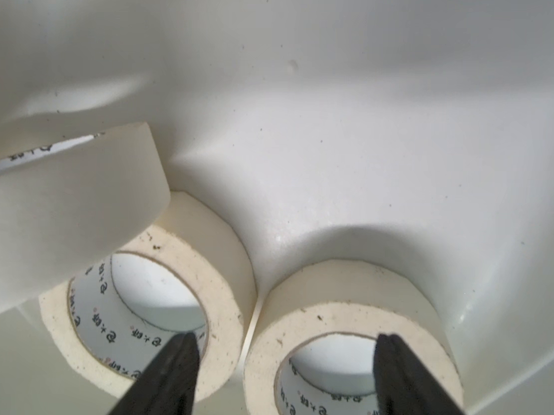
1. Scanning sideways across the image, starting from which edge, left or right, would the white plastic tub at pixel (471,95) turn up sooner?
Right
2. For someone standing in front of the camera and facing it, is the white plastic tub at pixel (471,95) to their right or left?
Left
